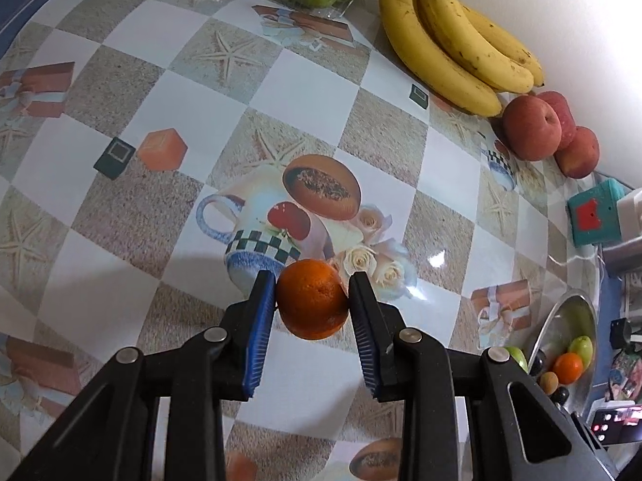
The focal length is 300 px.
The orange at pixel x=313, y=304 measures 3 centimetres across.
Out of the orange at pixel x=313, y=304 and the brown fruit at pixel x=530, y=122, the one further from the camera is the brown fruit.
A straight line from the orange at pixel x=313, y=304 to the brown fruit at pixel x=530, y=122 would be 28 centimetres long.
